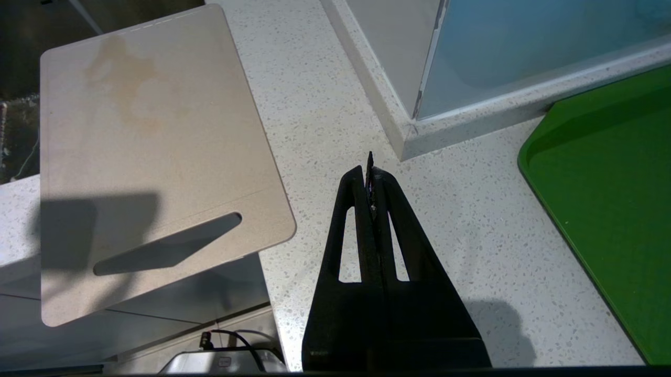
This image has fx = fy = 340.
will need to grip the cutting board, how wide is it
9.7in
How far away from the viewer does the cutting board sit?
14.8in
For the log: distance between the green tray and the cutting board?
19.0in
